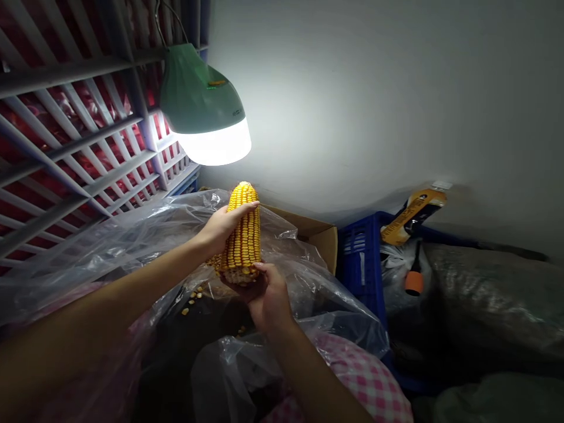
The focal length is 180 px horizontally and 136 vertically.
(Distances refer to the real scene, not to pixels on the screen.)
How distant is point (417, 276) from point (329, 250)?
8.16 inches

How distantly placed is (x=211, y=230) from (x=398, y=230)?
1.517ft

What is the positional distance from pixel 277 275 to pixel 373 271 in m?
0.314

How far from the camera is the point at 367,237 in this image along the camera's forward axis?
53.4cm

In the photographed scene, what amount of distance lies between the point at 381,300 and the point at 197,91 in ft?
1.744

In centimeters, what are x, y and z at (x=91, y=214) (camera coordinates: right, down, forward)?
(-24.4, 0.5, 20.6)

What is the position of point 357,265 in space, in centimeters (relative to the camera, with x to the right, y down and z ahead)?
(19.5, 19.1, 51.7)

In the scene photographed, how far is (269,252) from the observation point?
0.541 meters

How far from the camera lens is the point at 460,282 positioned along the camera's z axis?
1.555ft

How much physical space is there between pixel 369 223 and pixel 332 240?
4.77 inches

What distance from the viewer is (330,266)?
536 mm

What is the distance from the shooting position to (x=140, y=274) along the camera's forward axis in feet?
0.582

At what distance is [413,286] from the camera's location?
442 mm

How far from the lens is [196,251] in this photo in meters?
0.218

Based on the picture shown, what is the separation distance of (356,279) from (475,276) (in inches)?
9.65

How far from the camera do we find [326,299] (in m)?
0.463

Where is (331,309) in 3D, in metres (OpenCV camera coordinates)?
(0.117, 0.317, 0.470)

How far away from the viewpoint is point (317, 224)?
62.5 cm
